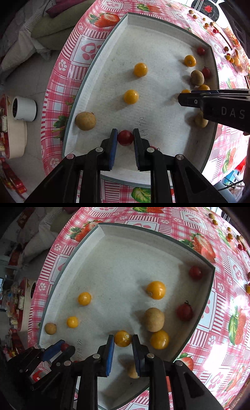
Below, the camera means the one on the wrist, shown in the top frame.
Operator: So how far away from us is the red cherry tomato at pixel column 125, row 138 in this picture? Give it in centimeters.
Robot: 11.1
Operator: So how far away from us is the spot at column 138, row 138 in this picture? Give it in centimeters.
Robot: 10.1
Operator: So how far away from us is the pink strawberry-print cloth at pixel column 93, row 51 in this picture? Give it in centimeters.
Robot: 15.3
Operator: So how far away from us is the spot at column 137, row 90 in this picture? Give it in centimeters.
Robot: 14.0
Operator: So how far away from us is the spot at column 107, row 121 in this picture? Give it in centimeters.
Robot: 13.4
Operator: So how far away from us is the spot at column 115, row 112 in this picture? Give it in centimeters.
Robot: 13.6
